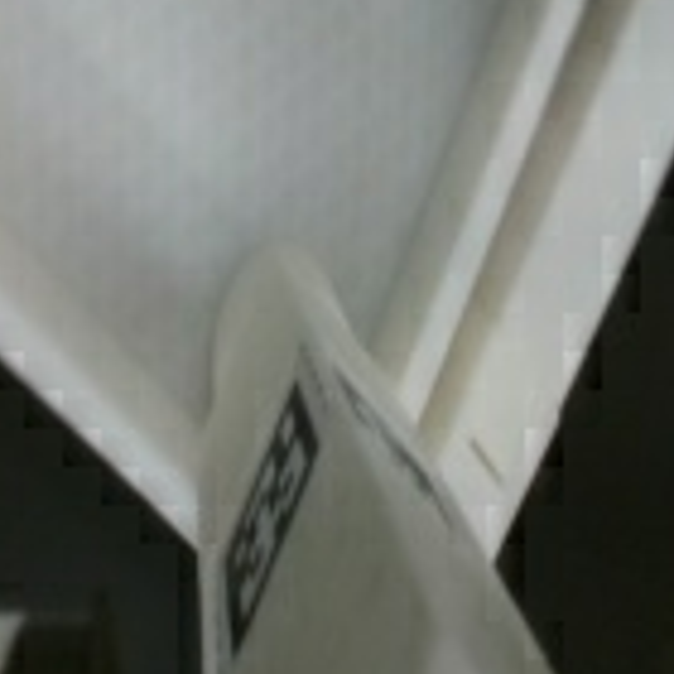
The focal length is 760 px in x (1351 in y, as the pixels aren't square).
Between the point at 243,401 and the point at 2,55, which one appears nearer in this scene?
the point at 243,401

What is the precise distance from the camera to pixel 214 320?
18.5cm

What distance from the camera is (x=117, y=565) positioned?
193 mm

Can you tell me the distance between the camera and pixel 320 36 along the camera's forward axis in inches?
7.10

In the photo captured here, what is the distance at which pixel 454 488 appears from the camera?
0.572 ft

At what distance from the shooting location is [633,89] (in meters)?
0.167

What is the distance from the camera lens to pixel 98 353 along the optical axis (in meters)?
0.169

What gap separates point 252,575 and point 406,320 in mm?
94

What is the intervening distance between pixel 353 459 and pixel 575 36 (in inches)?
4.40

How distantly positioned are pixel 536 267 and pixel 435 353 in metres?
0.025

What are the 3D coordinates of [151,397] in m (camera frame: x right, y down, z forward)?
(-0.043, 0.008, 0.179)

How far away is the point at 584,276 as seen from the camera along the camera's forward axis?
0.564 feet

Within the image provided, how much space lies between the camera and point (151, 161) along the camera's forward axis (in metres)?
0.177

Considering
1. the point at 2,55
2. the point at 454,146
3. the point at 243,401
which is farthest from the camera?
the point at 454,146

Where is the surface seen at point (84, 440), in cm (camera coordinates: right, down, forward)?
(-6.2, 1.4, 18.7)

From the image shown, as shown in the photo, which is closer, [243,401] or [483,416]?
[243,401]

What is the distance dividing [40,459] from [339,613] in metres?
0.120

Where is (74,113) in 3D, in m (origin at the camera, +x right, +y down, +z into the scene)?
(-0.060, -0.029, 0.173)

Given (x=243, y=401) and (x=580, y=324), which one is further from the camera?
(x=580, y=324)

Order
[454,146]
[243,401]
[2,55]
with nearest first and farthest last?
[243,401] → [2,55] → [454,146]

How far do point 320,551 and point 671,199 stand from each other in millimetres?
148

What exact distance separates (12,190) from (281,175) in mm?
61

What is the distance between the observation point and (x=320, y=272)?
0.614 ft
